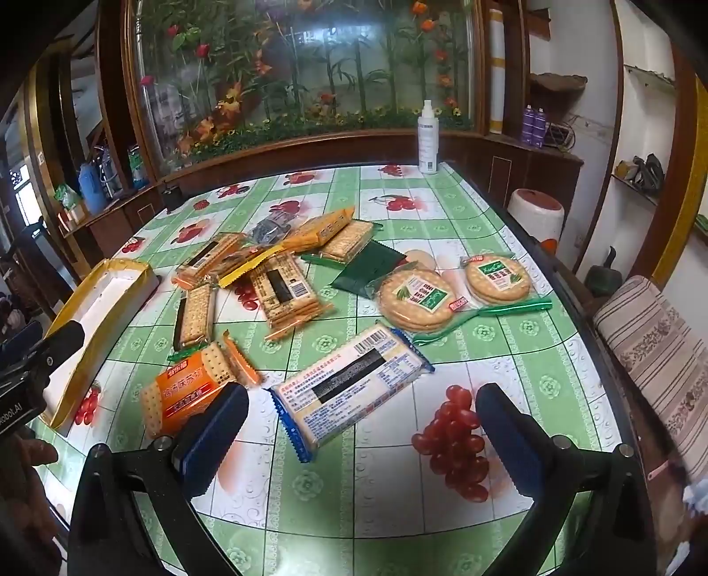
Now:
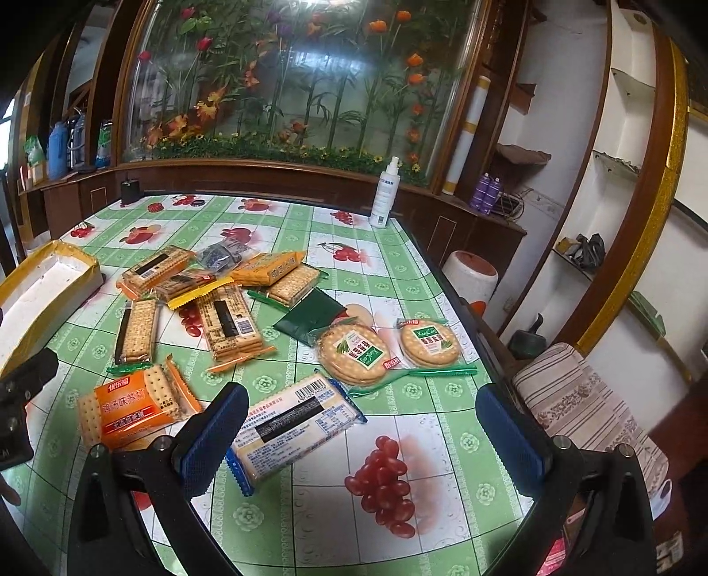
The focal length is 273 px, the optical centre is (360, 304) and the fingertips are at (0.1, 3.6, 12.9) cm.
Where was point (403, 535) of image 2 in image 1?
[475, 499]
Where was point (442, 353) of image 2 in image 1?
[512, 288]
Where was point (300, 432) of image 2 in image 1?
[360, 389]
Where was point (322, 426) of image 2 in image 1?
[384, 380]
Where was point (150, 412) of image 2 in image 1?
[207, 389]
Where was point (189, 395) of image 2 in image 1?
[247, 367]
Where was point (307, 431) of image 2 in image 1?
[368, 386]
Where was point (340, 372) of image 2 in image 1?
[402, 320]
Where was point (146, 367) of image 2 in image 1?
[204, 348]
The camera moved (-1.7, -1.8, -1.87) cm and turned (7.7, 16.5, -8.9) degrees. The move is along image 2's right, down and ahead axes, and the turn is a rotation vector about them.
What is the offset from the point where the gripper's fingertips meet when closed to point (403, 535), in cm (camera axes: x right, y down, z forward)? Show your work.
Match in image 1: (475, 499)
Lens distortion: too large to triangulate
Depth ≈ 14.8 cm
Right of the camera ≈ 3.2 cm
Down from the camera ≈ 17.4 cm
From the fingertips = (right, down, depth) - fingertips = (3.2, 17.4, 14.8) - (0.1, 3.6, 12.9) = (3.1, 13.8, 1.9) cm
Between the fingers? no
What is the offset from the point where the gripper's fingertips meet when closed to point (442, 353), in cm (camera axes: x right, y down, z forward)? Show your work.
Match in image 1: (512, 288)
Lens distortion: too large to triangulate
Depth ≈ 29.3 cm
Right of the camera ≈ 9.2 cm
Down from the camera ≈ 5.5 cm
From the fingertips = (right, down, depth) - fingertips = (9.2, 5.5, 29.3) - (0.1, 3.6, 12.9) = (9.1, 1.9, 16.4) cm
Between the fingers? no
